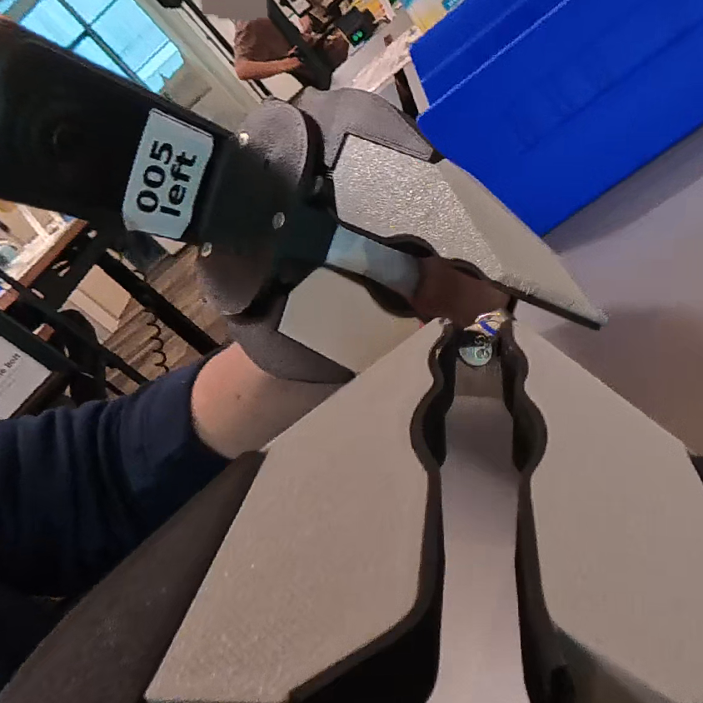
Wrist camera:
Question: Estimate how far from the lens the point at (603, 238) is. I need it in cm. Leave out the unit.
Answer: 34.8

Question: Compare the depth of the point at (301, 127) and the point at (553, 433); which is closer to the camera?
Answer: point at (553, 433)

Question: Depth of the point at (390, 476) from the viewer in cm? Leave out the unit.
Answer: 9.1

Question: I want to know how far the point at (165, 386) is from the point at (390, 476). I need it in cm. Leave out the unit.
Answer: 37.5

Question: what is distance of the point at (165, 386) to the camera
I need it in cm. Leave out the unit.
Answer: 44.8

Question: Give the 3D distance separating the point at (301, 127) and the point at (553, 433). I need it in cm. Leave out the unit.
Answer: 16.1

